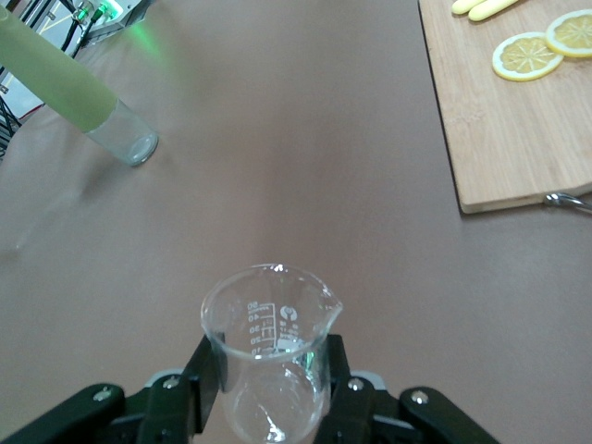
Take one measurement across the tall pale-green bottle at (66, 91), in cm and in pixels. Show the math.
Physical size ~ 6.7 cm
Edge pixels: (53, 109), (84, 68)
Apparent size = sqrt((84 - 53)**2 + (109 - 68)**2) = 51 px
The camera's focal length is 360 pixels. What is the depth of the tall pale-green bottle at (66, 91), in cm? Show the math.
Distance from the camera = focal length * physical size / apparent size = 360 * 6.7 / 51 = 47.3 cm
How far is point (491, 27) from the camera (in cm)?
36.9
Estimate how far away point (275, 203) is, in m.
0.404
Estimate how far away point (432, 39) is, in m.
0.398
